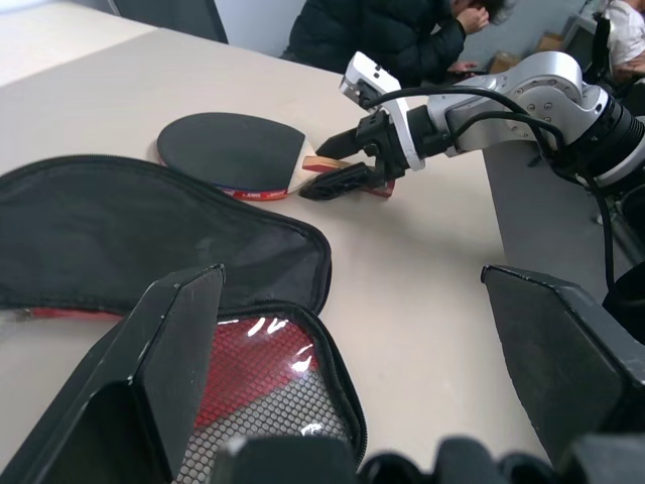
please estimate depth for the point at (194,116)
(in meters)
0.456m from the camera.

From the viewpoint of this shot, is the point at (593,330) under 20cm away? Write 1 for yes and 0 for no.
1

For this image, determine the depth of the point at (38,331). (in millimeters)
I'd estimate 233mm.

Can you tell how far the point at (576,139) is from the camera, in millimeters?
That's 306mm.

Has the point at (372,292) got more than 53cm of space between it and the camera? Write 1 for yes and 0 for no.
0

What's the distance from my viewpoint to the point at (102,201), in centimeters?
Maybe 31.8cm.

